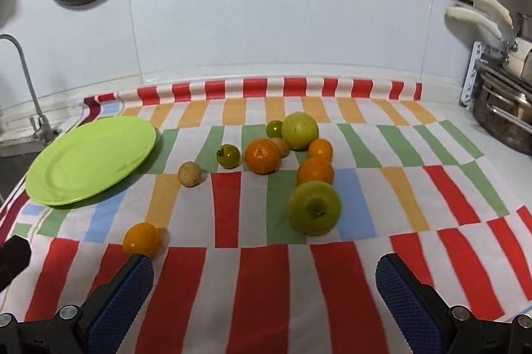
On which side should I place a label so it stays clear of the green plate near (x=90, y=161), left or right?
right
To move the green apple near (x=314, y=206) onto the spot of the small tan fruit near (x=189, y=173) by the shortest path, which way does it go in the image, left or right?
left
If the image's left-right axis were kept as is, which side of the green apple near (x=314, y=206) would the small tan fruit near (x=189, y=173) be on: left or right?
left
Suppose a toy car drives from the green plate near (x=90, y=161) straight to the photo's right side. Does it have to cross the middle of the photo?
yes
